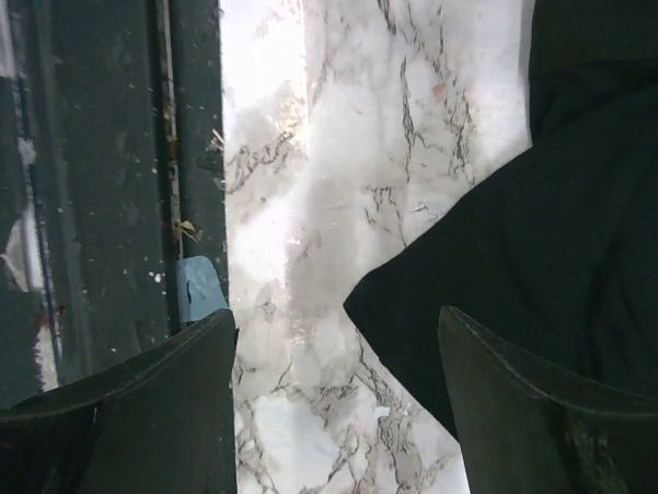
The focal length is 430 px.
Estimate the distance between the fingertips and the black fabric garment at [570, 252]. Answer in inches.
3.7 inches
